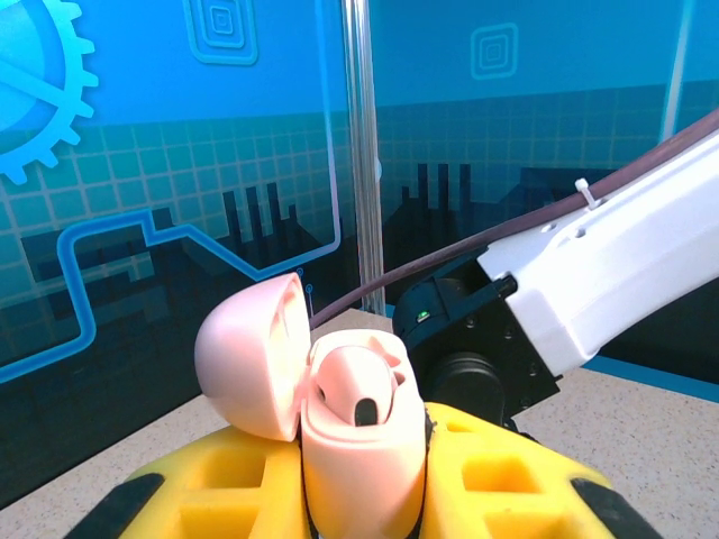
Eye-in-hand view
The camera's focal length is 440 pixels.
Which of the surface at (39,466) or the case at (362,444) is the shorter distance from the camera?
The case at (362,444).
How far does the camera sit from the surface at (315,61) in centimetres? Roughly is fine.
About 77 cm.
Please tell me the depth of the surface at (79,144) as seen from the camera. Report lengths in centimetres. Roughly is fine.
About 50 cm.
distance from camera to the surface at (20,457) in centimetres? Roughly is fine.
About 50 cm.
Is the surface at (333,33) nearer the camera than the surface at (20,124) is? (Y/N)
N.
